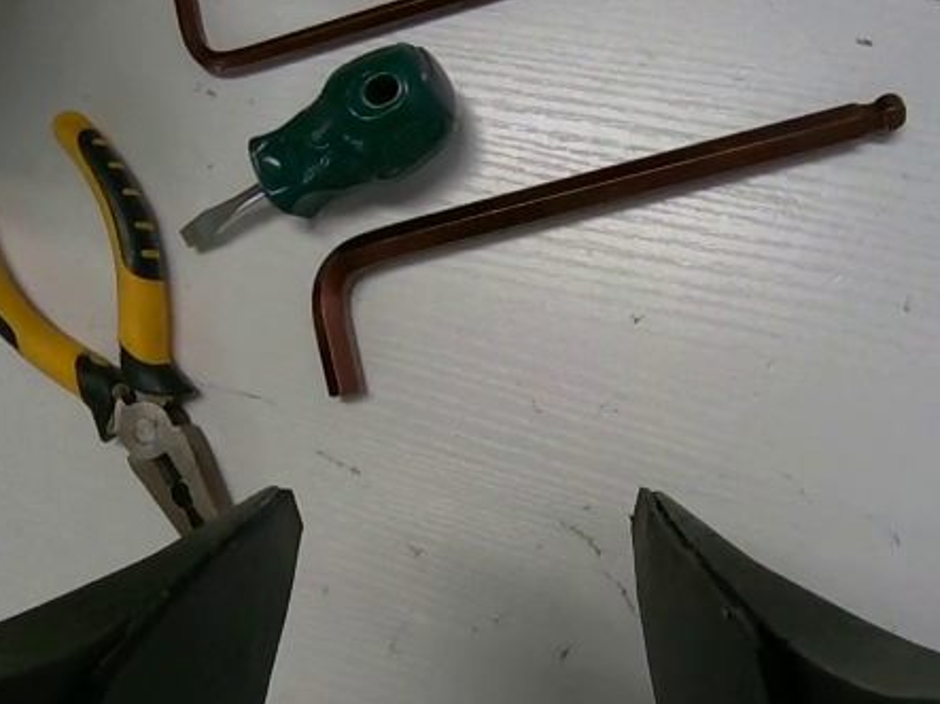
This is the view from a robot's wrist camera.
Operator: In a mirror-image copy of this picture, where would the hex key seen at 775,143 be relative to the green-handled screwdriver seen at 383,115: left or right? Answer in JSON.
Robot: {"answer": "left"}
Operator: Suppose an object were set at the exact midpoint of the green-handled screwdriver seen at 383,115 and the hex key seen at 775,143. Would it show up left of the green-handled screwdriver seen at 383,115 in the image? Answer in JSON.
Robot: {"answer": "no"}
